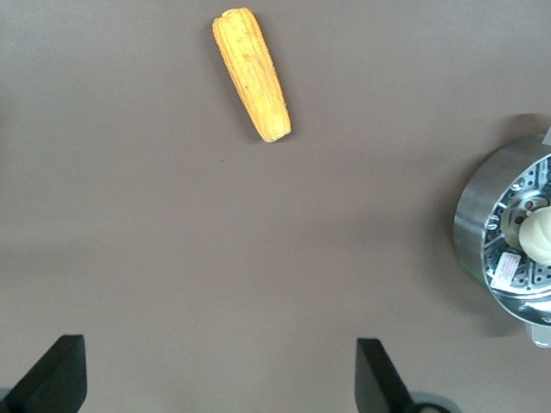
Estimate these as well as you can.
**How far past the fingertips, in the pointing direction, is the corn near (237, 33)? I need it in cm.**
36.2 centimetres

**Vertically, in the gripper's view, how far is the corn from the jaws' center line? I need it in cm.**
18.0 centimetres up

